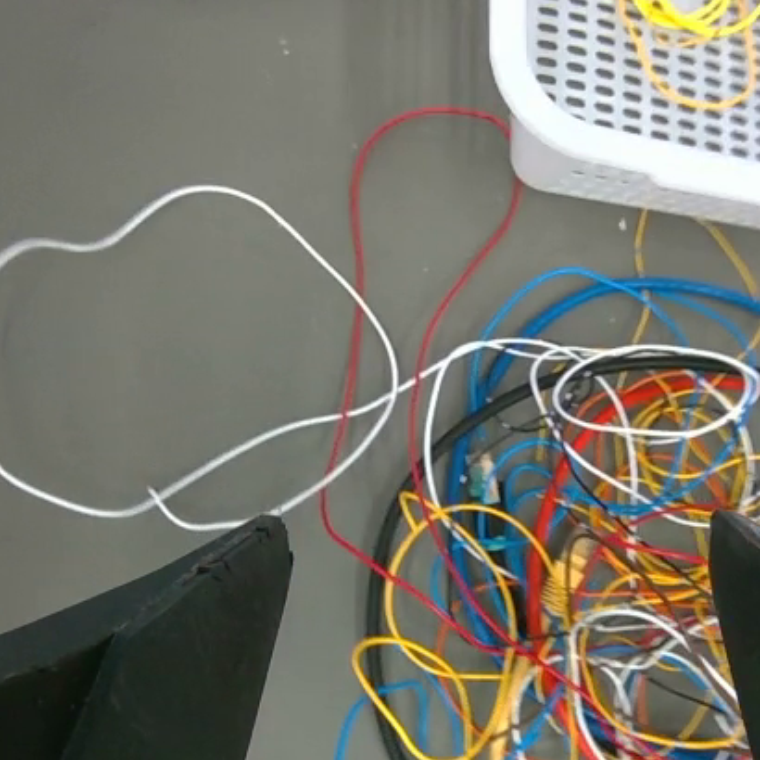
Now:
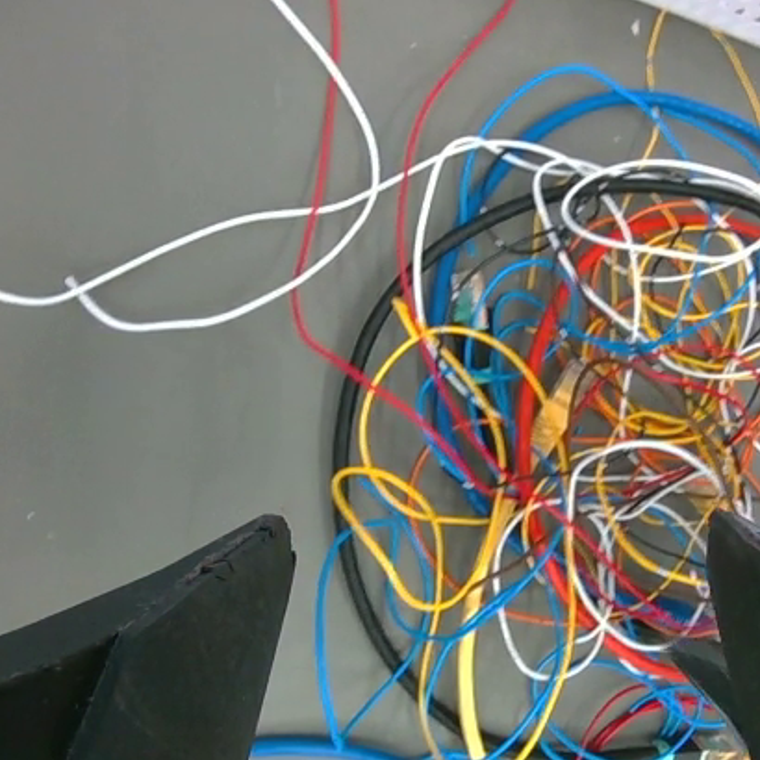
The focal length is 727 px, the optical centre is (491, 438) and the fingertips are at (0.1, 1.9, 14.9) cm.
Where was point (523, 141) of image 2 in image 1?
[522, 338]
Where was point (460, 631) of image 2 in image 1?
out of view
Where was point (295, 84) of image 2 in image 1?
[327, 312]
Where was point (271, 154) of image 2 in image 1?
[306, 372]
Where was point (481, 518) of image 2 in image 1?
[499, 673]
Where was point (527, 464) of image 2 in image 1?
[538, 623]
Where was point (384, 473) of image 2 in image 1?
[405, 641]
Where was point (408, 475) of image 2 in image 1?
[433, 639]
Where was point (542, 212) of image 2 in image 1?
[538, 398]
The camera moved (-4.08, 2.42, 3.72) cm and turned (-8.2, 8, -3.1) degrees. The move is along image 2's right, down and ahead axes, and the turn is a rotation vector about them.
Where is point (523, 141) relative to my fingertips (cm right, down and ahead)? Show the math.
Match in image 1: (522, 338)
Lens distortion: small
Corrected for the turn = (522, 338) rotated by (8.2, -8, 3.1) degrees = (428, 228)
Disparity in x = 428 - 523 = -95 px
Pixels from centre = 428 - 491 = -63 px
Depth = (focal length * move right - pixels from centre * move ahead) / disparity = (727 * (-4.08) - (-63) * 3.72) / (-95) = (-2966.16 - (-234.36)) / (-95) = -2731.8 / (-95) = 28.8 cm
Right of the camera = (x - centre x) * depth / focal length = (523 - 491) * 28.8 / 727 = 1.3 cm
Down from the camera = (y - centre y) * depth / focal length = (141 - 438) * 28.8 / 727 = -11.8 cm
From the fingertips = (right, down, depth) - fingertips = (1.3, -11.8, 28.8) - (0.1, 1.9, 14.9) = (1.2, -13.7, 13.9) cm
Would the fingertips close on that exact spot? no
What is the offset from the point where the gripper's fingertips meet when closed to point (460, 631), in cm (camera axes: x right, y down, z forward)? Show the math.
Match in image 1: out of view, so can't triangulate
Depth ≈ 27.2 cm
Right of the camera = (x - centre x) * depth / focal length = (460 - 491) * 27.2 / 727 = -1.2 cm
Down from the camera = (y - centre y) * depth / focal length = (631 - 438) * 27.2 / 727 = 7.2 cm
From the fingertips = (right, down, depth) - fingertips = (-1.2, 7.2, 27.2) - (0.1, 1.9, 14.9) = (-1.3, 5.3, 12.3) cm
Would the fingertips close on that exact spot? no
